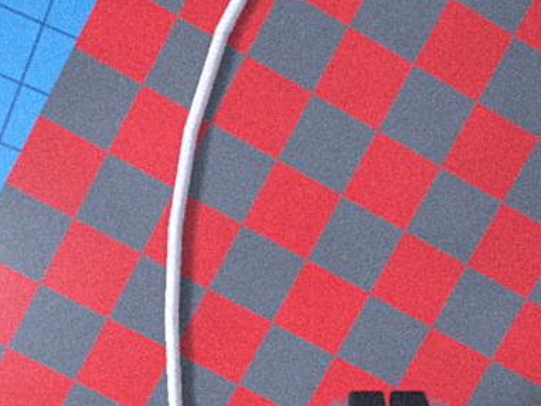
In this wrist-cam shot, is the point at x=193, y=115 right of the fingers?
no
In the wrist camera image, what side-to-side and up-down translation aligns the tool tip with the point at x=387, y=126? (in m)
0.008 to the right; 0.056 up
How far must you still advance to be level with the point at x=193, y=115? (in m) Leave out the unit.
0.091
Am I supposed to move up or down in my camera frame to point at the point at x=193, y=115?
up
